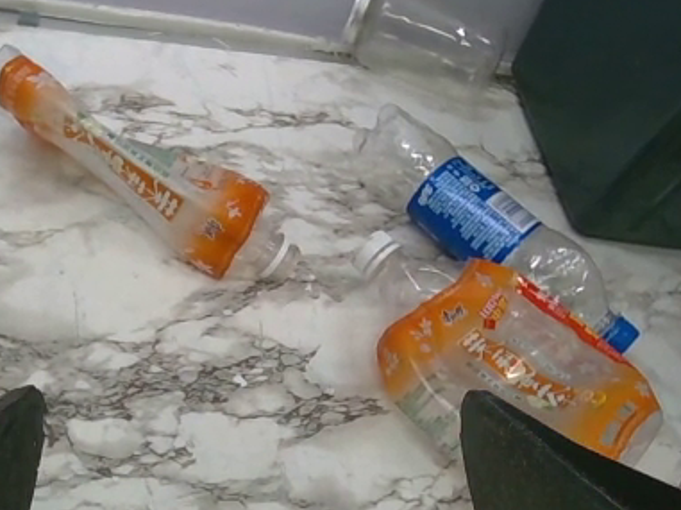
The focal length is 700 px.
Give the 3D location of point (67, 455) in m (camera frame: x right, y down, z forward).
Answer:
(-0.141, 0.103, 0.343)

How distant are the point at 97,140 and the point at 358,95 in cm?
26.4

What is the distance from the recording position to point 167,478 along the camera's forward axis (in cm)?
35.3

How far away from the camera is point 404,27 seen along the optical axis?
1.962ft

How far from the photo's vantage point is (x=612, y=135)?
0.54 meters

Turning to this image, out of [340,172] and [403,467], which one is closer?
[403,467]

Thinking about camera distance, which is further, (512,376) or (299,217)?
(299,217)

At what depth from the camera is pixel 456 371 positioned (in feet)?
1.33

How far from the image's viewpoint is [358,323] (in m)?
0.46

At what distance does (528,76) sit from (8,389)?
50.9 centimetres

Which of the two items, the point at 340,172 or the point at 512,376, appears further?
the point at 340,172

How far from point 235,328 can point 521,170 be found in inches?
11.99

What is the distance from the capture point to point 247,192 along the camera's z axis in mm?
429

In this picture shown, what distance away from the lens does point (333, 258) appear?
19.01 inches

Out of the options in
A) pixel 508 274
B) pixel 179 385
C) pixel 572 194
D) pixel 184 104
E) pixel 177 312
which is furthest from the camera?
pixel 572 194

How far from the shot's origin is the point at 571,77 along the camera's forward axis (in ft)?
1.94

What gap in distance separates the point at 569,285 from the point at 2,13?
0.47m

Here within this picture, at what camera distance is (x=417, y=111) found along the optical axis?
2.011 ft

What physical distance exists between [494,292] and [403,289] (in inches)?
2.16

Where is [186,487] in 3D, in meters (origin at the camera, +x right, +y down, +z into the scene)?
(-0.080, 0.121, 0.353)

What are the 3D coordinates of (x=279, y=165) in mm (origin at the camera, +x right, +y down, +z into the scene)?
(-45, -65, 521)

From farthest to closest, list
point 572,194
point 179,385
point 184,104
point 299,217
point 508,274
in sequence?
point 572,194 → point 184,104 → point 299,217 → point 508,274 → point 179,385

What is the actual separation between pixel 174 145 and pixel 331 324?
0.17m
